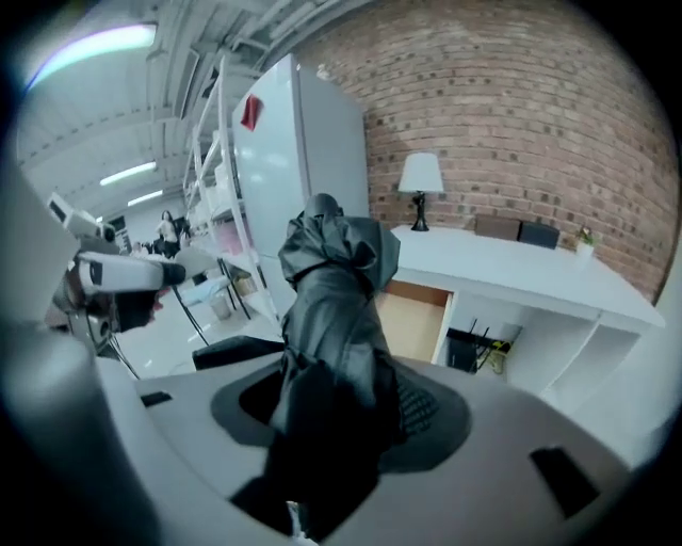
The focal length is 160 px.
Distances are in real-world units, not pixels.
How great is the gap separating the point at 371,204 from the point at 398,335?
0.829 meters

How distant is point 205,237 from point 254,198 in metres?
1.479

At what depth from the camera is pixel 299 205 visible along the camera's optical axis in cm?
54.6

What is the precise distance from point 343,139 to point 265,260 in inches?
29.82

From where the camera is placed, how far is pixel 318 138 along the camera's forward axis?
20.01 inches

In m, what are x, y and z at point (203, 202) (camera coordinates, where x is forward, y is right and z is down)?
(1.252, -1.429, -0.740)

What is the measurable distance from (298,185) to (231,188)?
1.791ft

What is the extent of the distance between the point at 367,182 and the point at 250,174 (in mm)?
650

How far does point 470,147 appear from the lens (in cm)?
54.4

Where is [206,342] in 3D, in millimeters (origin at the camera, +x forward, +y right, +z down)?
(1011, -1108, 557)

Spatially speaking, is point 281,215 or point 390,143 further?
point 390,143

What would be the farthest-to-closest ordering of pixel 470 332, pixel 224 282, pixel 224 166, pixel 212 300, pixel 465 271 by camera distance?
pixel 212 300 → pixel 224 282 → pixel 470 332 → pixel 224 166 → pixel 465 271

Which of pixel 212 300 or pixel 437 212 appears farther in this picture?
pixel 212 300

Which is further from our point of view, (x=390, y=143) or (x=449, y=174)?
(x=390, y=143)

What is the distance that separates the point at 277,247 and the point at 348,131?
0.690 meters

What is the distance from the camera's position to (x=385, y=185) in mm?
897

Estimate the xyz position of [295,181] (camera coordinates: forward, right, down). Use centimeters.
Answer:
(51.2, -16.7, -32.9)

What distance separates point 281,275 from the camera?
2.689ft

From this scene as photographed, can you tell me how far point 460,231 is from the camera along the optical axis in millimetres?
701

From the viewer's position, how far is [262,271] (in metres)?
0.953

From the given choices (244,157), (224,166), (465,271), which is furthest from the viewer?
(224,166)

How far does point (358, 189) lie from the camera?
2.715ft

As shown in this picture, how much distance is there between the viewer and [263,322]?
4.303 feet
